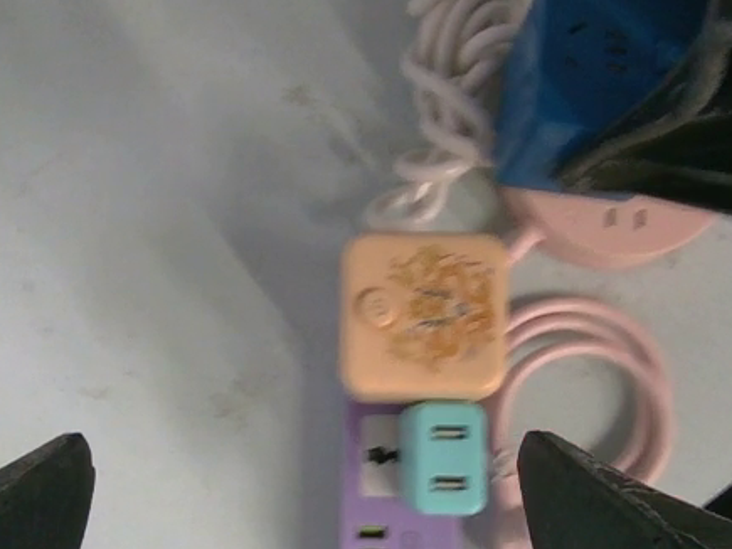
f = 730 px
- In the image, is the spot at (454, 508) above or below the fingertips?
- Below
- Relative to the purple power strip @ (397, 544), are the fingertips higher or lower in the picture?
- Higher
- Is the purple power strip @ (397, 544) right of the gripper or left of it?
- Right
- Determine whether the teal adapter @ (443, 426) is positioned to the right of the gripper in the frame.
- Yes
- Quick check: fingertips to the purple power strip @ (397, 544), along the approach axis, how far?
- About 5.0cm
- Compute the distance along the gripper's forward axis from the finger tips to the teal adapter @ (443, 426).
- About 6.5cm
